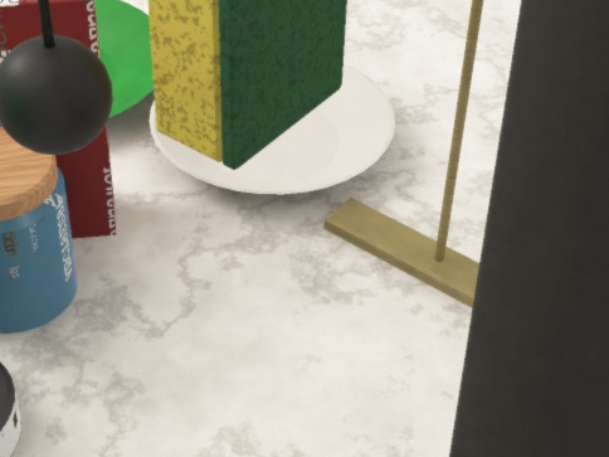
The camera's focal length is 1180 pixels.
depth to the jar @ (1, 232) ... 0.652 metres
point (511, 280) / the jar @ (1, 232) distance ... 0.413 metres
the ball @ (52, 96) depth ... 0.375 metres
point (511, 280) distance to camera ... 0.303 metres
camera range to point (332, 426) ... 0.667 metres
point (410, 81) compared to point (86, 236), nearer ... point (86, 236)
